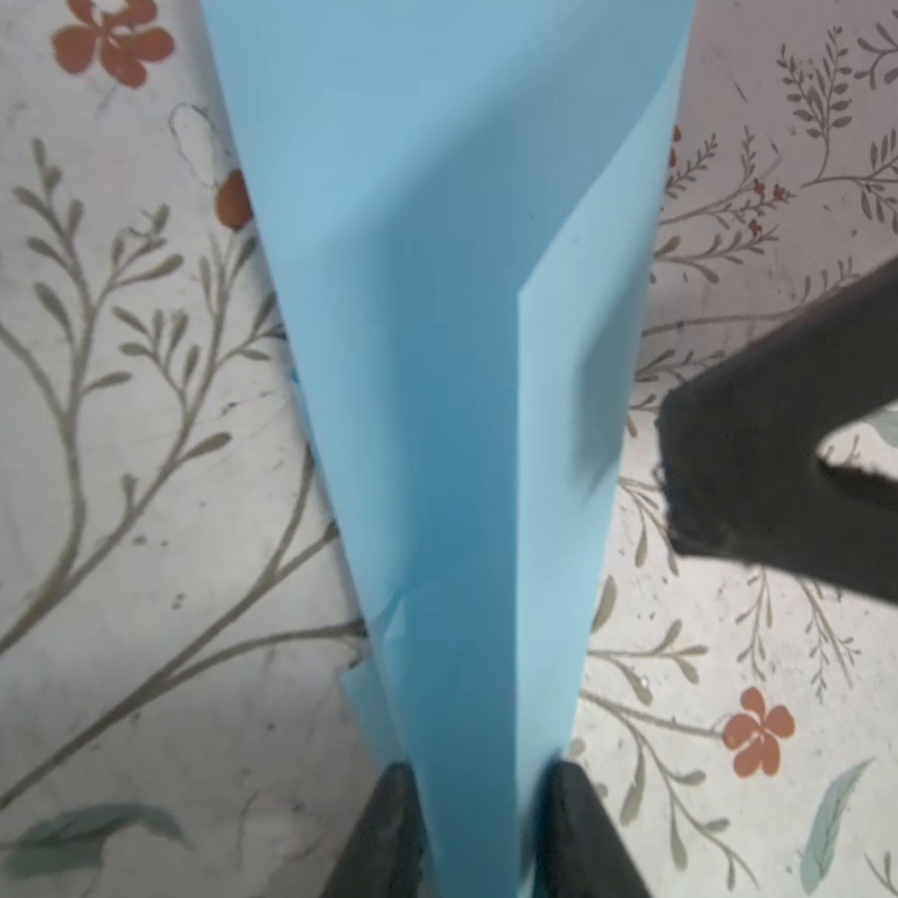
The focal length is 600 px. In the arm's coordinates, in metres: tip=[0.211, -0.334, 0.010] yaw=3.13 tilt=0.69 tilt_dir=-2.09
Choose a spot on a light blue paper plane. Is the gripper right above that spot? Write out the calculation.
Light blue paper plane: at (452, 104)
Where the gripper would land: (468, 792)
Error right in the picture ≈ -0.001 m
Error up in the picture ≈ 0.114 m
Picture right, in the arm's axes = (cos(yaw), sin(yaw)) = (cos(3.13), sin(3.13)) = (-1.000, 0.012)
Picture up, in the arm's axes = (-sin(yaw), cos(yaw)) = (-0.012, -1.000)
Move = error right × picture right + error up × picture up = -0.001 × (-1.000, 0.012) + 0.114 × (-0.012, -1.000) = (0.000, -0.114) m
New position = tip + move = (0.211, -0.334) + (0.000, -0.114) = (0.211, -0.448) m
Distance to move = √(0.000² + (-0.114)²) = 0.114 m
Lined up (within 0.02 m)? 0.114 ≥ 0.02, so no
